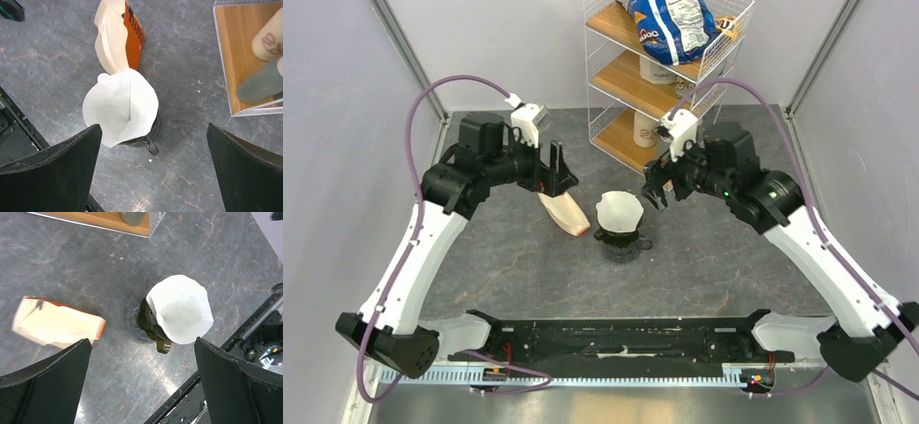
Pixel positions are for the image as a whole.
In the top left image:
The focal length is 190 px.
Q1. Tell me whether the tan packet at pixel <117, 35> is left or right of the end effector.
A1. left

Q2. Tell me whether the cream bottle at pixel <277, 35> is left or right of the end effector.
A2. right

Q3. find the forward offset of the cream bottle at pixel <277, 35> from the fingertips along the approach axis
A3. 27cm

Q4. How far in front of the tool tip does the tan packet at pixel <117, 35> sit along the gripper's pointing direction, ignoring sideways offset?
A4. 30cm

